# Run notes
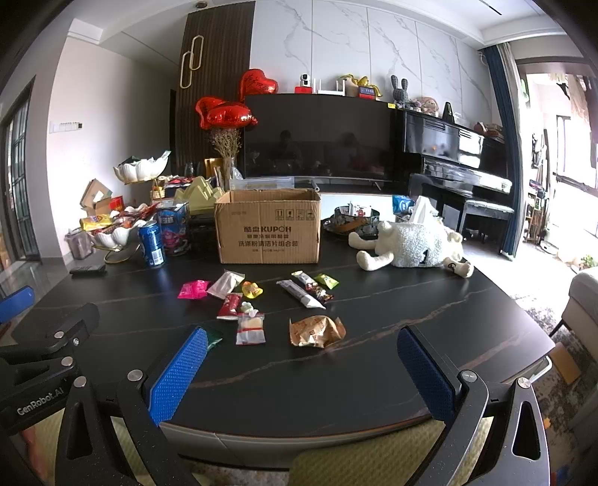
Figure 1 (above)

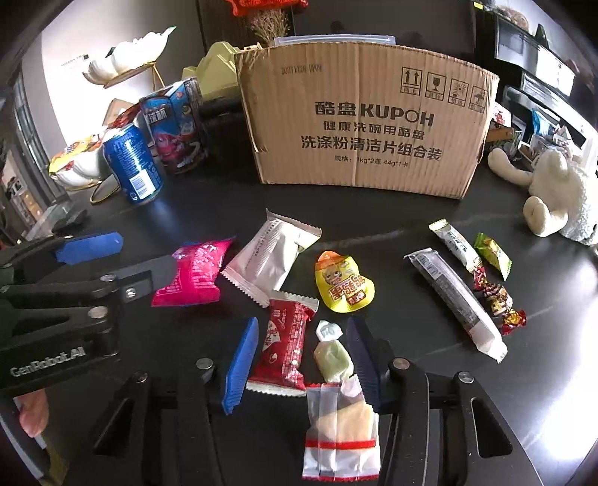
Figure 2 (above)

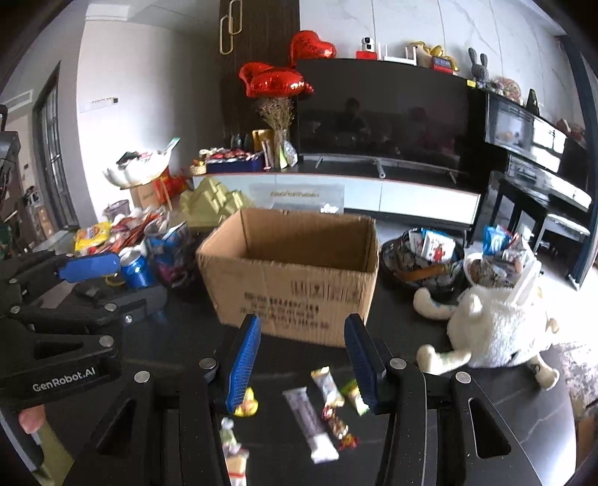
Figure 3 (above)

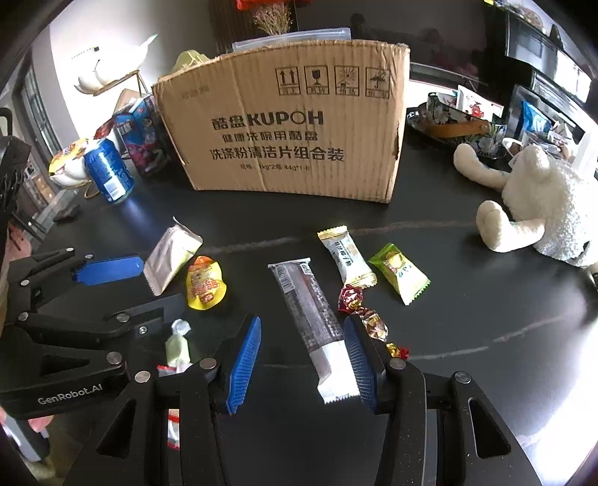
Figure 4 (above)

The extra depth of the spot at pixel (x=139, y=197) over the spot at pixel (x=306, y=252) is 3.8 in.
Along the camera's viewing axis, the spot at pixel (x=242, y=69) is 5.1 in out.
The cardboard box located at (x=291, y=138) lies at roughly 7.0 in from the camera.
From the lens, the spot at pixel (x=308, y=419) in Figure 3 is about 9.0 in away.
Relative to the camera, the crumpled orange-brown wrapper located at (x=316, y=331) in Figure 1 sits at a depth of 11.8 in.
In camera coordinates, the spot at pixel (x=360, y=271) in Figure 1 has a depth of 20.5 in.
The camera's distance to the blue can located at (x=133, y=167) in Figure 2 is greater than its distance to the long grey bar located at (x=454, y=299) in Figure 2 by 3.7 in.
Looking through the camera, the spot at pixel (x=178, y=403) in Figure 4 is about 2.4 in away.
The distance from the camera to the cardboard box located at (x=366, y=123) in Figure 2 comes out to 6.8 in.
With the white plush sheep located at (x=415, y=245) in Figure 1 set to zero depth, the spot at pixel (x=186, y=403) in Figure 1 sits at -11.5 in.
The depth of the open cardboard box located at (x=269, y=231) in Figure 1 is 19.8 in.
